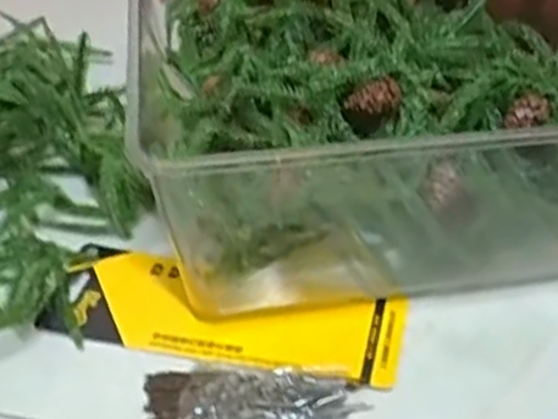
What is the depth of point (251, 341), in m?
0.485
